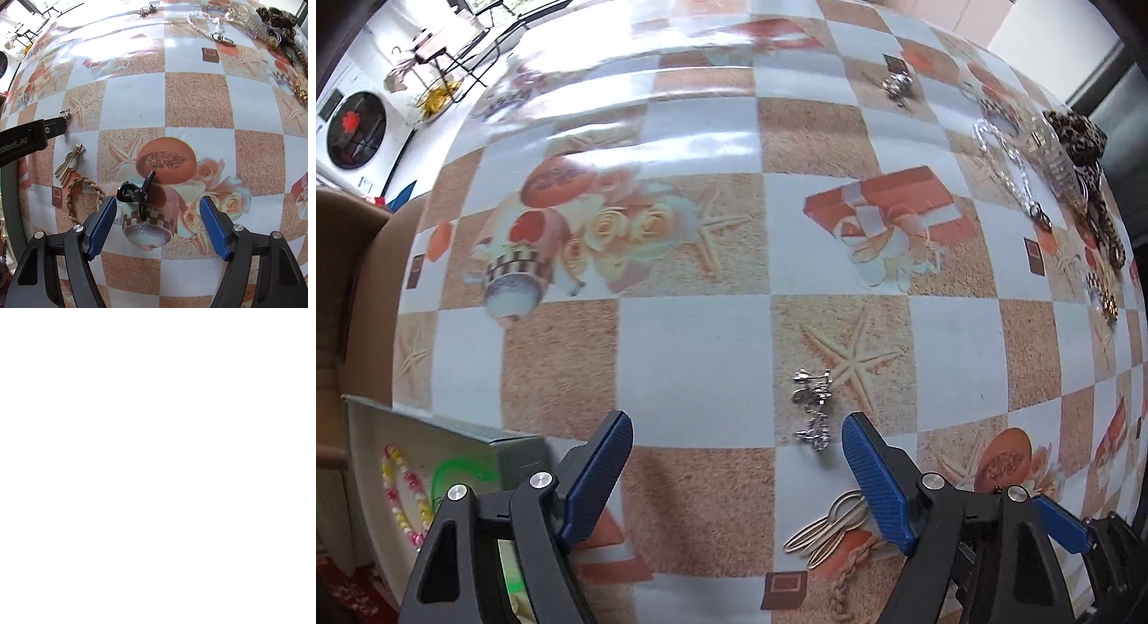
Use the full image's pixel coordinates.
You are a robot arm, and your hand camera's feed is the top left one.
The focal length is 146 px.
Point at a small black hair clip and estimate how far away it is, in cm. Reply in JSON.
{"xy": [136, 192], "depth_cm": 11.2}
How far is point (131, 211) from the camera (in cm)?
12.8
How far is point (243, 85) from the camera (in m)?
0.123
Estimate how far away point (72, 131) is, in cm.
14.3
